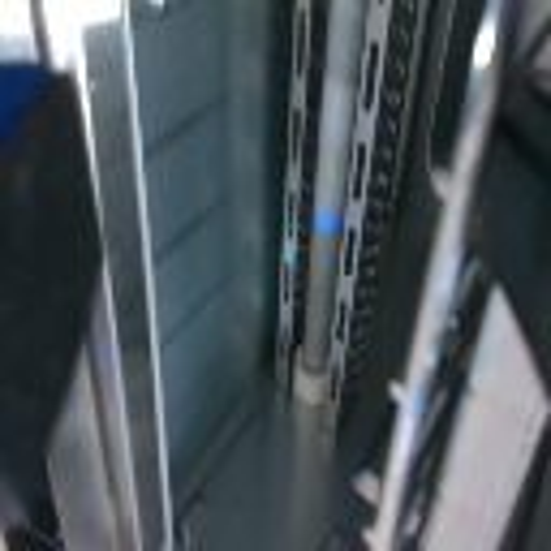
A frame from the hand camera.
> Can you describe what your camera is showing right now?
I see a blurry view down into a narrow metal enclosure with slotted vertical rails, a pale upright tube with a blue band, and grey panels on the left.
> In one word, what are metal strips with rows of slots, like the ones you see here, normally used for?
Mounting
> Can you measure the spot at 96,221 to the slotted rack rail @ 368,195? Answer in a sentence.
The distance from the spot at 96,221 to the slotted rack rail @ 368,195 is 0.093 metres.
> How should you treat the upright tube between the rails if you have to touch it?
Gently, without bending or knocking it.
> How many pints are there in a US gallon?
Eight pints
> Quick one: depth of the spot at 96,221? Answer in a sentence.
The distance between the lens and the spot at 96,221 is 0.103 metres.
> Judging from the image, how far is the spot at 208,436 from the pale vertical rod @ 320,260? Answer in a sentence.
In the real scene, the spot at 208,436 and the pale vertical rod @ 320,260 are separated by 0.063 metres, point to point.
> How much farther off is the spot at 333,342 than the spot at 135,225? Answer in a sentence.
Along the optical axis, the spot at 333,342 lies beyond the spot at 135,225 by 0.081 metres.
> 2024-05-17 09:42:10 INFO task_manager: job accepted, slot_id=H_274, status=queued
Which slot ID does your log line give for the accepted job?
The slot ID is H_274.
